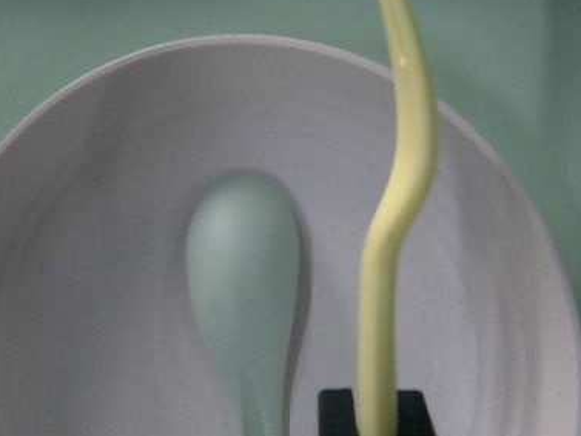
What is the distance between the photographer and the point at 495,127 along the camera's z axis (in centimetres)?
22.2

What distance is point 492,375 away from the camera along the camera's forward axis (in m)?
0.21

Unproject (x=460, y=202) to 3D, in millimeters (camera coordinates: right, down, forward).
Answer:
(51, -5, 212)

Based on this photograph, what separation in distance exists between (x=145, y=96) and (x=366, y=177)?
0.238ft

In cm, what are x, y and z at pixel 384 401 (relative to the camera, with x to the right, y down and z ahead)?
(1.9, 3.7, 14.5)

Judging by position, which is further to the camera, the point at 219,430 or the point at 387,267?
the point at 219,430

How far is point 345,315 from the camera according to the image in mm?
224

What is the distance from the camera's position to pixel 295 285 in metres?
0.22

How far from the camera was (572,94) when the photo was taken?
0.716 ft

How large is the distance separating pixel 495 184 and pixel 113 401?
5.50 inches

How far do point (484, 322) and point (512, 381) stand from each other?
0.72 inches

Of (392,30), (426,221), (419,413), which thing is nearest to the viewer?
(419,413)

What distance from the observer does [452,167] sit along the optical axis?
0.21 m

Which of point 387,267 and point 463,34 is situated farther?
point 463,34

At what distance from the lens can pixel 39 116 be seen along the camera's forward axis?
0.22m

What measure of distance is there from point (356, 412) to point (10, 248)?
0.14 meters

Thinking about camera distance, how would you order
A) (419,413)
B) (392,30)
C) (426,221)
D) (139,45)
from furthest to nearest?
(139,45) → (426,221) → (392,30) → (419,413)

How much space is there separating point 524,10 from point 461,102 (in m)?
0.04

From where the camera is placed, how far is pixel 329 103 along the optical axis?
0.709 feet

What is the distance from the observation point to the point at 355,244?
222 mm

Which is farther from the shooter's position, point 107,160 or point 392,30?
point 107,160

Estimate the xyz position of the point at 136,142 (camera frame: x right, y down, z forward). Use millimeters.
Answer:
(-49, -24, 229)

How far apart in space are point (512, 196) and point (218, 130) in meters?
0.09
